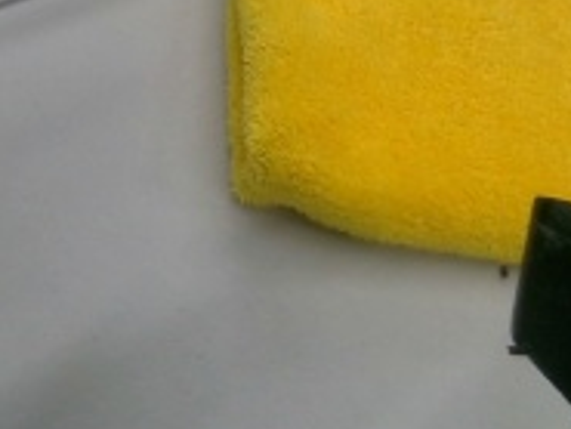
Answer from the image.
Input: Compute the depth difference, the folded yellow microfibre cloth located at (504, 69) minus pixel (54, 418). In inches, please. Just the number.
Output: 2.8
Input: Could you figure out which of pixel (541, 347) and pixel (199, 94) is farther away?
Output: pixel (199, 94)
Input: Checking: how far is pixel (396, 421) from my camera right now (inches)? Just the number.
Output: 5.6
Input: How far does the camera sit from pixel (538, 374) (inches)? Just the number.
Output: 6.2
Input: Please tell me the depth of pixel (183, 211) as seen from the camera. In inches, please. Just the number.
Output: 6.2
